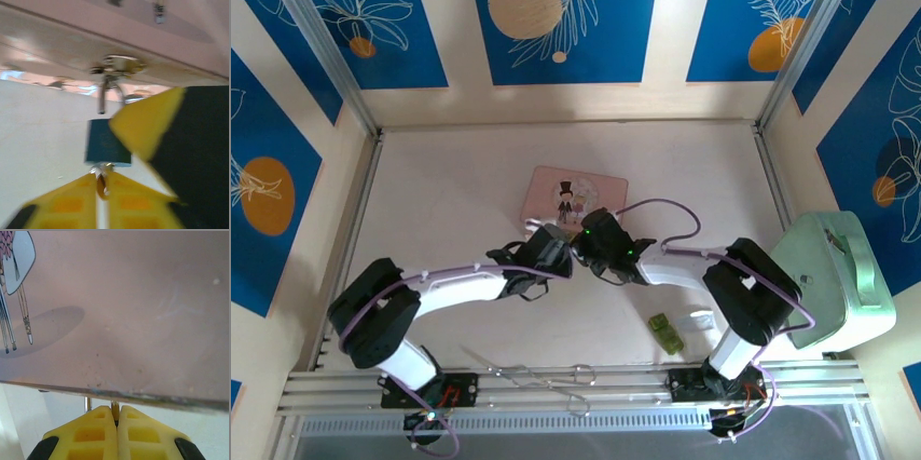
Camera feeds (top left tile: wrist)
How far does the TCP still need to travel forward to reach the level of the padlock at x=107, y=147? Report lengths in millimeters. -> The padlock at x=107, y=147: 6 millimeters.
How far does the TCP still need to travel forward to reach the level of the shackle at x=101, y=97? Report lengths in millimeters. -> The shackle at x=101, y=97: 27 millimeters.
